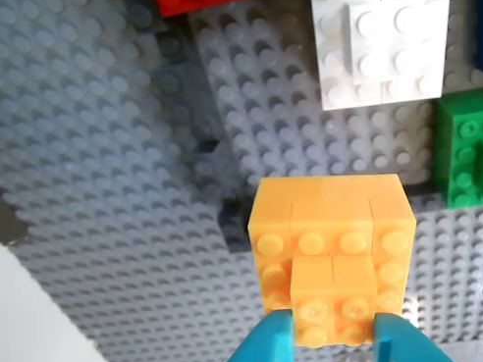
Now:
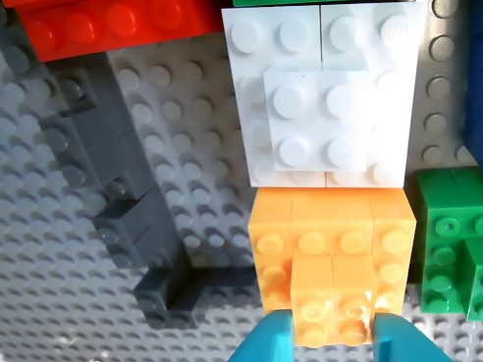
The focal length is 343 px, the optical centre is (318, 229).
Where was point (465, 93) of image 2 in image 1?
[476, 25]
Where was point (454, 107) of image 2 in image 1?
[467, 37]
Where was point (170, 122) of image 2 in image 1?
[239, 71]
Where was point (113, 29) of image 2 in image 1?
out of view
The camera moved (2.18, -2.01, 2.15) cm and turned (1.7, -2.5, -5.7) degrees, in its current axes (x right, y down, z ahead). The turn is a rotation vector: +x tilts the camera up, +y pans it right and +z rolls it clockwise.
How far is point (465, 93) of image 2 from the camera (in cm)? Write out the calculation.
In image 1: (476, 25)
Lens distortion: small
With the camera's turn undone = (476, 25) rotated by (-1.7, 2.5, 5.7) degrees = (511, 52)
Disparity in x = 511 − 465 = 46 px
Pixels from centre = 511 − 318 = 193 px
Depth = (focal length × move right − pixels from centre × move ahead) / disparity = (343 × 2.18 − 193 × 2.15) / 46 = (747.74 − 414.95) / 46 = 332.79 / 46 = 7.2 cm
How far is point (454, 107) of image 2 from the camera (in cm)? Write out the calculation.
In image 1: (467, 37)
Lens distortion: small
With the camera's turn undone = (467, 37) rotated by (-1.7, 2.5, 5.7) degrees = (501, 63)
Disparity in x = 501 − 454 = 47 px
Pixels from centre = 501 − 318 = 183 px
Depth = (focal length × move right − pixels from centre × move ahead) / disparity = (343 × 2.18 − 183 × 2.15) / 47 = (747.74 − 393.45) / 47 = 354.29 / 47 = 7.5 cm
